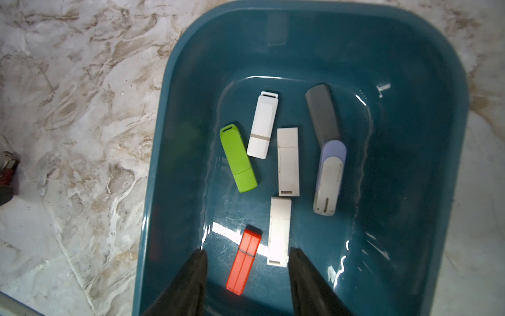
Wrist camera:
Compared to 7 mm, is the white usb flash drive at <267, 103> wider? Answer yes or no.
yes
